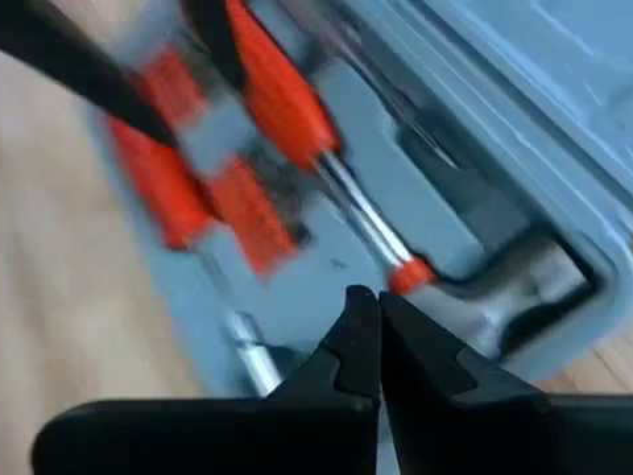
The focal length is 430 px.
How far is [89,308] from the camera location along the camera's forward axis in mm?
205

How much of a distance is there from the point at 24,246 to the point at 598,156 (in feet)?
0.857

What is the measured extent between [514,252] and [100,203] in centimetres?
19.0

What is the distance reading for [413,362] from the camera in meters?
0.070

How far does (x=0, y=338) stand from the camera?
23.1cm

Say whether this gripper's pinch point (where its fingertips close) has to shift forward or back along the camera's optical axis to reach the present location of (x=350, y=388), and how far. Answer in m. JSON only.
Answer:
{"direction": "back", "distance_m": 0.048}

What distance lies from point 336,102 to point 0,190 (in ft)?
0.740

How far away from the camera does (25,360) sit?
21.9cm

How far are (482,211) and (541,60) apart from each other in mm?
46

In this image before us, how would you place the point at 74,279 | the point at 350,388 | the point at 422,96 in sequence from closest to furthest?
1. the point at 350,388
2. the point at 422,96
3. the point at 74,279

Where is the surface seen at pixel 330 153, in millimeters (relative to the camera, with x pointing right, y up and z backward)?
(4, 24, -122)

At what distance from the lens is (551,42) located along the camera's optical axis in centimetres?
11.2

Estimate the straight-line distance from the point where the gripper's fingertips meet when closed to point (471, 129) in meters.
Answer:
0.052

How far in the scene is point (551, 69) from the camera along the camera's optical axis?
110 millimetres

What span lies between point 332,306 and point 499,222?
0.047 m

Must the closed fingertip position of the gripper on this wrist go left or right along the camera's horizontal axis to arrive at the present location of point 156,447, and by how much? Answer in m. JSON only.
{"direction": "left", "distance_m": 0.030}

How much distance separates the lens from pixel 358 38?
0.128m

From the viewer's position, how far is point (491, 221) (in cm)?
10.4

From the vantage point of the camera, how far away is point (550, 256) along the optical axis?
0.320ft

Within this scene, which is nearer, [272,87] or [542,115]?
[542,115]

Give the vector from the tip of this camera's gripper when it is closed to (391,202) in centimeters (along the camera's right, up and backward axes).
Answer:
(0.3, 2.8, -0.5)

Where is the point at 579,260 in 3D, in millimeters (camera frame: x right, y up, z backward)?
(62, -5, -97)

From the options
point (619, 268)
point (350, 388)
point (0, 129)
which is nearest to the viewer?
point (350, 388)

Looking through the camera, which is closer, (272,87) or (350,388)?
(350,388)

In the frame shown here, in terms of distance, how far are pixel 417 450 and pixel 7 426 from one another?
230 mm

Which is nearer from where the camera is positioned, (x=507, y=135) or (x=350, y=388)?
(x=350, y=388)

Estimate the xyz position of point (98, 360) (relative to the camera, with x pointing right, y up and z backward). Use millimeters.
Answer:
(-97, -55, -196)
